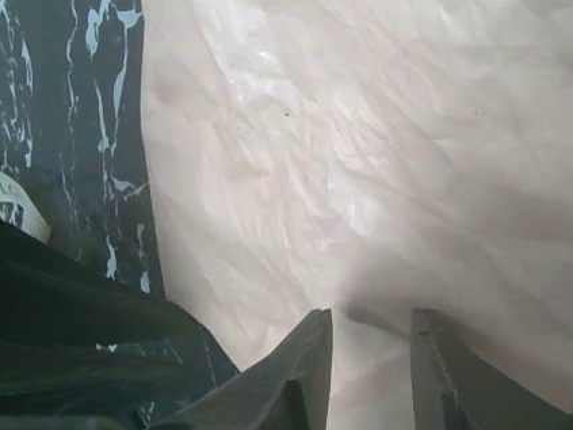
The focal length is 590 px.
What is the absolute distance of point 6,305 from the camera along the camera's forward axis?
21.2 centimetres

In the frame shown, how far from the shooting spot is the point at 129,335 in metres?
0.242

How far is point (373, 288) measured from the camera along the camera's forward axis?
0.145 metres

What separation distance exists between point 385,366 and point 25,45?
27.1cm

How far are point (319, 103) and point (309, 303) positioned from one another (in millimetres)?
55

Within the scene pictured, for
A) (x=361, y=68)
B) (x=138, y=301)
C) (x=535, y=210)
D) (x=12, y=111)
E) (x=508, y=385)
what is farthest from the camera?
(x=12, y=111)

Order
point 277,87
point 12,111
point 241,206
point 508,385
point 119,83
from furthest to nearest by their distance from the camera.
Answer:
point 12,111 → point 119,83 → point 241,206 → point 277,87 → point 508,385

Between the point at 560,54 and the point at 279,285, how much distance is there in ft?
0.337

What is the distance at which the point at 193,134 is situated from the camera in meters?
0.189

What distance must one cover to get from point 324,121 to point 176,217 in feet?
0.268

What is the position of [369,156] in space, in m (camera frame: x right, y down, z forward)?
(0.020, -0.014, 0.137)

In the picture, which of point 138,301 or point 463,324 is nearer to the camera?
point 463,324

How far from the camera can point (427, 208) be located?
12.7 cm

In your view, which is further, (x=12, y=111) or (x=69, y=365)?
(x=12, y=111)

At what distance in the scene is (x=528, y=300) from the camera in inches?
4.41

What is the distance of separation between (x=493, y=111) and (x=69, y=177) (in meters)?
0.263

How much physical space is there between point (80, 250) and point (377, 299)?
23.4cm

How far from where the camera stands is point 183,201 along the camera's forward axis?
0.665ft

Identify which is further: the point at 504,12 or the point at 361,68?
the point at 361,68

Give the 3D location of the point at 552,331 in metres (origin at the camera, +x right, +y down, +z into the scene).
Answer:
(0.053, 0.023, 0.109)

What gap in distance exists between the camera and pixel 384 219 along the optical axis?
138 mm

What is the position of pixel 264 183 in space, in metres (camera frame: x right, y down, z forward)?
(-0.005, -0.009, 0.168)

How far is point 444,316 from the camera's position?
0.130 meters
